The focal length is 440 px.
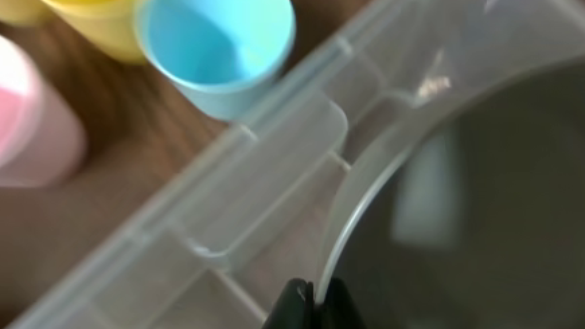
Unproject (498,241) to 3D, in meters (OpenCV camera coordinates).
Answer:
(0.065, 0.024, 0.135)

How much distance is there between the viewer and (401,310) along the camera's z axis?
132 millimetres

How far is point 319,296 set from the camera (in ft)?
0.272

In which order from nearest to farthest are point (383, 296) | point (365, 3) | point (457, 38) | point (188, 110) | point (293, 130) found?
point (383, 296) → point (293, 130) → point (457, 38) → point (188, 110) → point (365, 3)

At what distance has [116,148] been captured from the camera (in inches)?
11.34

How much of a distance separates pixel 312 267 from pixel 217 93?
0.128 meters

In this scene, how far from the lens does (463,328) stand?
136mm

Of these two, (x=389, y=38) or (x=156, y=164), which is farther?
(x=156, y=164)

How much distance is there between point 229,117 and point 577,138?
19.7cm

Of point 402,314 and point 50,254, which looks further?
point 50,254

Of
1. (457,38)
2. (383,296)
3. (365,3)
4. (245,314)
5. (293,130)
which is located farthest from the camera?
(365,3)

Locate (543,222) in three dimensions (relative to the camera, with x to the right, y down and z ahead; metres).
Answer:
(0.080, 0.018, 0.134)

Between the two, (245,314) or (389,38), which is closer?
(389,38)

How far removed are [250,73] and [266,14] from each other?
0.062 meters

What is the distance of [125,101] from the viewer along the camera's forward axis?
11.59 inches

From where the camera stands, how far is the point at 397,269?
13.0cm

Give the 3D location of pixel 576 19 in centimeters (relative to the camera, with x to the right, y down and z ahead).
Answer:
(11.8, -6.0, 17.4)

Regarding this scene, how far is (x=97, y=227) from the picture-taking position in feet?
0.907

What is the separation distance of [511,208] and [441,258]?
0.088 feet

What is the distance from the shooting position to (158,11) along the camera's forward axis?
8.80 inches

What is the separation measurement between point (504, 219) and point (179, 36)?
0.634 feet

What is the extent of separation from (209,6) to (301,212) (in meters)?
0.138

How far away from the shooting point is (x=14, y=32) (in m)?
0.300
